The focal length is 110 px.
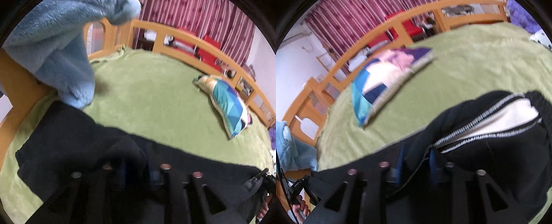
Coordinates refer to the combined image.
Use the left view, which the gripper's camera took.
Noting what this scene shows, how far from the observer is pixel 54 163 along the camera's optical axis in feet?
0.483

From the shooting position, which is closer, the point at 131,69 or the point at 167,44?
the point at 131,69

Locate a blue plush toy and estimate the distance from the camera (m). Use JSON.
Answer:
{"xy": [57, 51], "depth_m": 0.158}

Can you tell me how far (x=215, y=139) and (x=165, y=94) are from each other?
0.237 meters

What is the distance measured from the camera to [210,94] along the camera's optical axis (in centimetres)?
38.6

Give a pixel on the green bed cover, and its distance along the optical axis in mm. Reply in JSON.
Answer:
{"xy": [155, 89], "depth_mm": 367}

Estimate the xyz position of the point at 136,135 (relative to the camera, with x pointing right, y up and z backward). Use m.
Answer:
(0.001, -0.033, -0.231)

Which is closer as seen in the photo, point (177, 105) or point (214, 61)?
point (177, 105)

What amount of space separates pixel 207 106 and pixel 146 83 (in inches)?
10.84

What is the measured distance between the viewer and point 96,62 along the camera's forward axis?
0.430 meters

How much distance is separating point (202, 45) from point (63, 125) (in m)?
0.815

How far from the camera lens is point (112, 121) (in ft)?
0.809

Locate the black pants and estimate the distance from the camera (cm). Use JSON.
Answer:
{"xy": [72, 138], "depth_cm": 17.9}

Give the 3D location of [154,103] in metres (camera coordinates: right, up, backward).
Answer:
(0.055, 0.050, -0.316)

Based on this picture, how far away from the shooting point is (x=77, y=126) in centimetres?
19.5

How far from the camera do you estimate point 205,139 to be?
26.0cm

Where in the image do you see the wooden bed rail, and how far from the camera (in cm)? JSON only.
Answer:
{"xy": [181, 36], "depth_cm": 47.7}

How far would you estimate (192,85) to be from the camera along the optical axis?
0.465 m

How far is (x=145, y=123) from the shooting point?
0.261 metres

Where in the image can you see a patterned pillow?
(227, 103)

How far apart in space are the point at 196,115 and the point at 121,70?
13.77 inches
